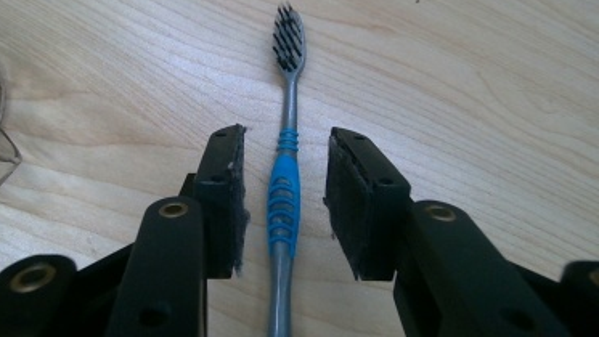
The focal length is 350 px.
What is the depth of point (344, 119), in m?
0.155
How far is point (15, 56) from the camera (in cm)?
15.4
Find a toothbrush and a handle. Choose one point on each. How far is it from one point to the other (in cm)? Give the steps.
Toothbrush: pixel (289, 37), depth ≈ 15.7 cm
Handle: pixel (283, 188), depth ≈ 13.3 cm
Difference across the image ≈ 6.5 cm
Depth difference = 15.7 - 13.3 = 2.4 cm
Straight-line distance = sqrt(difference across the image^2 + depth difference^2) = sqrt(6.5^2 + 2.4^2) = 6.9 cm
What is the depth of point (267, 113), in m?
0.154
